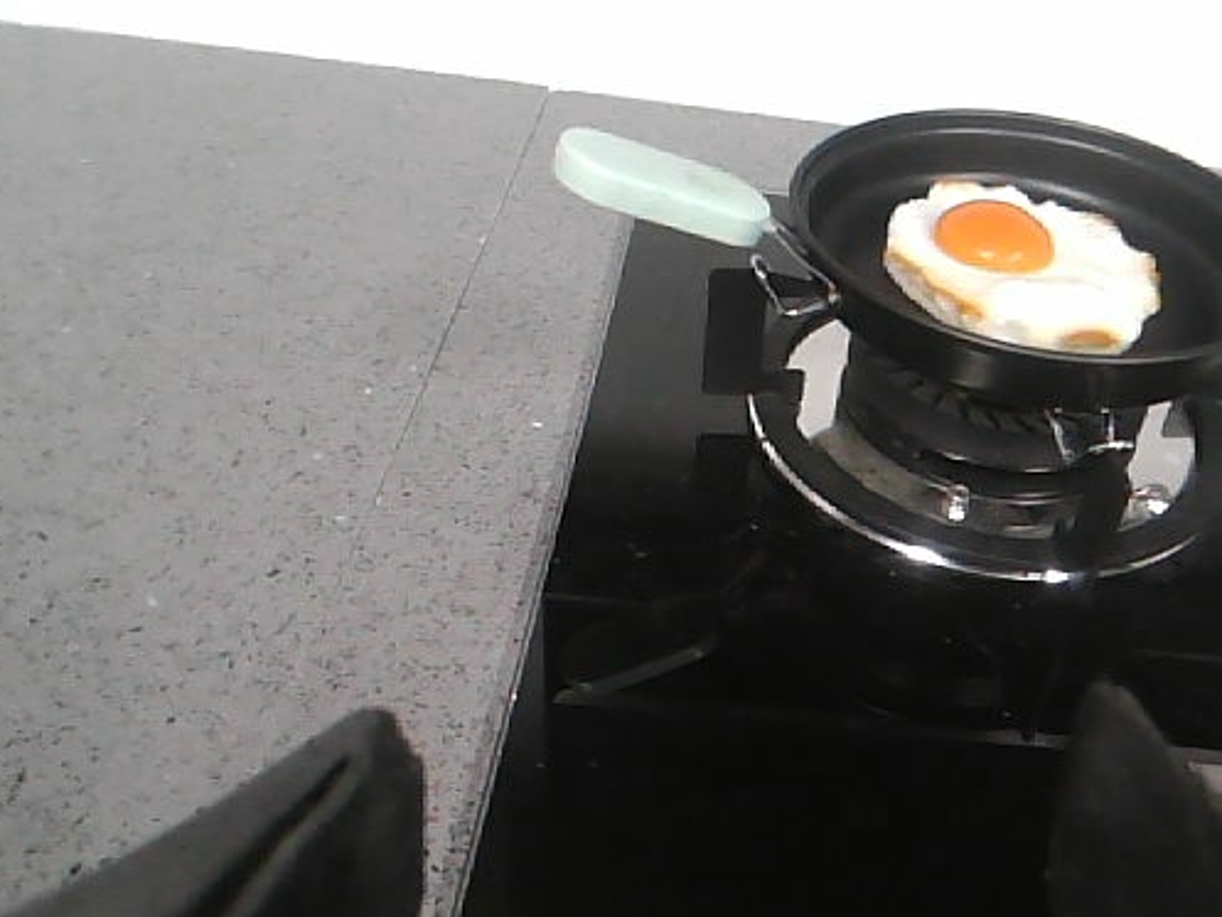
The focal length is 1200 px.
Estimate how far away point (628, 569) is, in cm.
37.9
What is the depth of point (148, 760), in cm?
31.3
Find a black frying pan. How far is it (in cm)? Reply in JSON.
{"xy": [1117, 170], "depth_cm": 44.9}
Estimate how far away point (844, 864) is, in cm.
30.7
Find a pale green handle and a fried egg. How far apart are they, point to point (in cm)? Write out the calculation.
Pale green handle: pixel (618, 173), depth ~ 33.2 cm
Fried egg: pixel (1011, 269), depth ~ 39.5 cm
Difference in the image plane ~ 12.1 cm
Depth difference = 39.5 - 33.2 = 6.3 cm
Total distance = sqrt(difference in the image plane**2 + depth difference**2) = sqrt(12.1**2 + 6.3**2) = 13.6 cm
